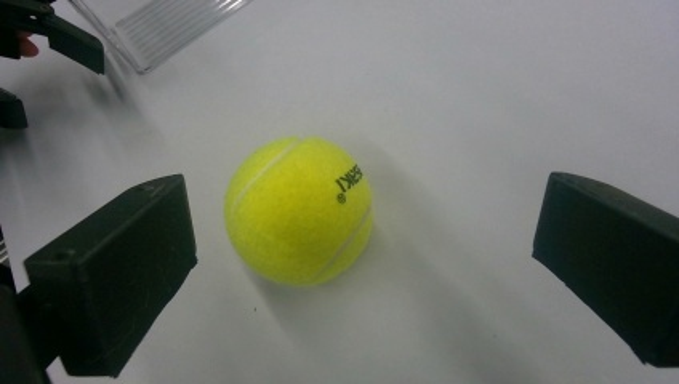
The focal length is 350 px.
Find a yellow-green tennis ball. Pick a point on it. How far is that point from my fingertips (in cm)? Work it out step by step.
Where the fingertips would meet: at (366, 218), depth ≈ 11.2 cm
Yellow-green tennis ball: at (298, 204), depth ≈ 12.8 cm
Ahead = object depth - fingertip depth = 12.8 - 11.2 = 1.6 cm
Right of the fingertips ≈ -2.3 cm
Down from the fingertips ≈ -0.4 cm
Straight-line distance = sqrt(ahead^2 + right^2 + down^2) = sqrt(1.6^2 + (-2.3)^2 + (-0.4)^2) = 2.8 cm
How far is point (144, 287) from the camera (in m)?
0.068
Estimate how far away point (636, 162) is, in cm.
16.8
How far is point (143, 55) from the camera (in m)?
0.302
